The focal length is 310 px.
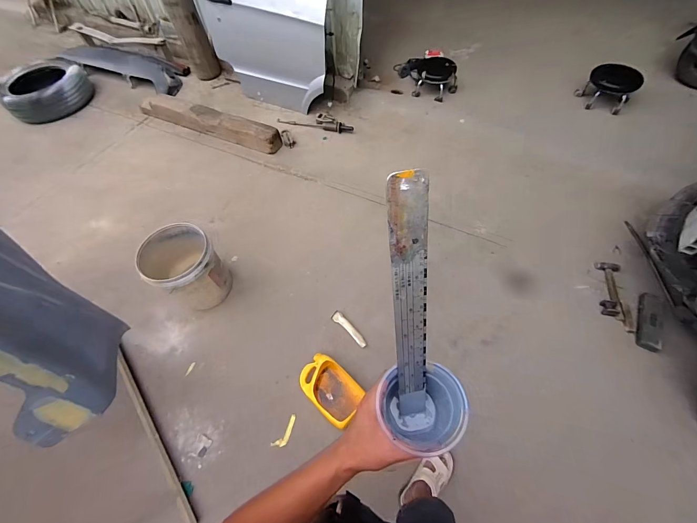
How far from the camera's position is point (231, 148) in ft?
6.95

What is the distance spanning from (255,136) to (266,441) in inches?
68.69

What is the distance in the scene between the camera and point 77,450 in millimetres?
1231

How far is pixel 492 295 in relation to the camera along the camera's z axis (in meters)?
1.54

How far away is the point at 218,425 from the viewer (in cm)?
130.8

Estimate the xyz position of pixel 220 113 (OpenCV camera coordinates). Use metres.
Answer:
(-0.881, -1.014, 2.163)

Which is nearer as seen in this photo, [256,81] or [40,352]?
[40,352]

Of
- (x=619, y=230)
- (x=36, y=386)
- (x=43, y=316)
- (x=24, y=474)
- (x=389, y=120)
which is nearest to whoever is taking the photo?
(x=36, y=386)

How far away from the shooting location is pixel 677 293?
1.46m

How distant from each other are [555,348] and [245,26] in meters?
2.60

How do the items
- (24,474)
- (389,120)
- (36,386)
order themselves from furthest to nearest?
(389,120) > (24,474) > (36,386)

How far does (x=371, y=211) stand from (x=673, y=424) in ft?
5.32

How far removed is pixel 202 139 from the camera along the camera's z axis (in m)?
2.13

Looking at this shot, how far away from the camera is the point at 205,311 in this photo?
1.57m

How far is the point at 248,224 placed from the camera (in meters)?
1.79

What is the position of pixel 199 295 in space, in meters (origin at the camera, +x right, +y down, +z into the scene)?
(-0.683, 0.156, 1.445)

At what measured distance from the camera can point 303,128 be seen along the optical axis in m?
2.22

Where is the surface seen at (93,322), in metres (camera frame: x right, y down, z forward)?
(-0.820, 0.195, 1.012)

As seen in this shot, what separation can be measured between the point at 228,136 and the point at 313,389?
5.720 ft

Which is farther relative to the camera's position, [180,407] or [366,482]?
[180,407]

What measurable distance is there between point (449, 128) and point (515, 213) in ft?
2.51

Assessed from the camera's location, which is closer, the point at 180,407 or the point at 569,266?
the point at 180,407

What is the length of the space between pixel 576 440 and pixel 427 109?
202.2 cm
